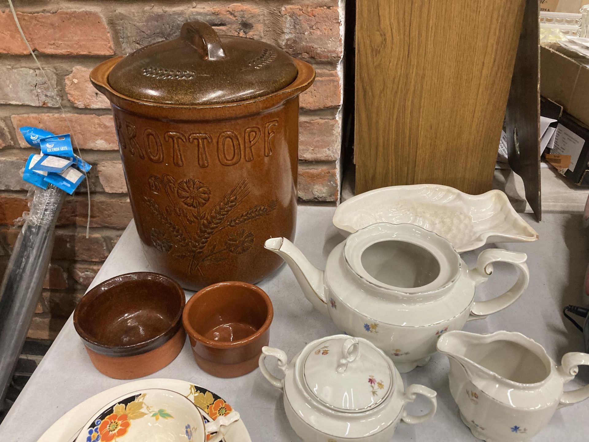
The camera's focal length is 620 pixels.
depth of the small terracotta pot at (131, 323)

Approximately 0.756 meters.

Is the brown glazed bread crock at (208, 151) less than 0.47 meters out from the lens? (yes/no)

No.

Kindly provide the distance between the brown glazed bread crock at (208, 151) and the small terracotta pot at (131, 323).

Approximately 0.239 meters.

